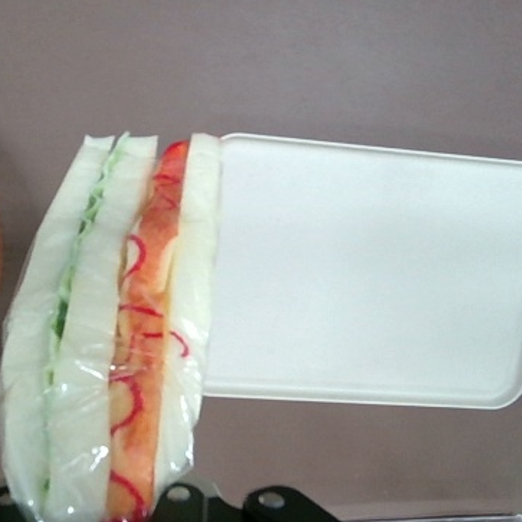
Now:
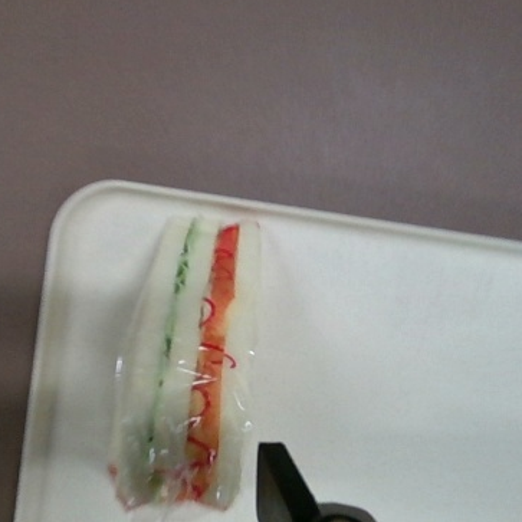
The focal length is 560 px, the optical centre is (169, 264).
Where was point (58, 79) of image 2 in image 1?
[200, 75]
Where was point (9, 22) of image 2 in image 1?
[171, 41]
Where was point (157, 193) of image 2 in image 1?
[258, 138]
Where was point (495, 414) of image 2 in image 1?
[433, 247]
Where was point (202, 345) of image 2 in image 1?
moved
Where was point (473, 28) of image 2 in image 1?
[424, 39]
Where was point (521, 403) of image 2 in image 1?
[445, 240]
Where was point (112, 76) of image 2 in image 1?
[231, 72]
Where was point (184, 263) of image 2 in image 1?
moved
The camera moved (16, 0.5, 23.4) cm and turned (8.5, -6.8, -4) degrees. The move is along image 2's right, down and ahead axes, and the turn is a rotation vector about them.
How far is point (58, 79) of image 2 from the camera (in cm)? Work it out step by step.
In image 1: (200, 75)
Lens distortion: small
With the camera's turn undone = (200, 75) rotated by (-8.5, 6.8, 4) degrees = (275, 167)
Parallax in x = 275 − 58 = 217 px
Pixels from centre = 275 − 169 = 106 px
Depth = (focal length × move right − pixels from centre × move ahead) ÷ parallax = (560 × 16 − 106 × 23.4) ÷ 217 = (8960 − 2480.4) ÷ 217 = 6479.6 ÷ 217 = 29.9 cm
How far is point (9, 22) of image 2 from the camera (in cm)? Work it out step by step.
In image 1: (171, 41)
Lens distortion: small
With the camera's turn undone = (171, 41) rotated by (-8.5, 6.8, 4) degrees = (248, 134)
Parallax in x = 248 − 9 = 239 px
Pixels from centre = 248 − 169 = 79 px
Depth = (focal length × move right − pixels from centre × move ahead) ÷ parallax = (560 × 16 − 79 × 23.4) ÷ 239 = (8960 − 1848.6) ÷ 239 = 7111.4 ÷ 239 = 29.8 cm
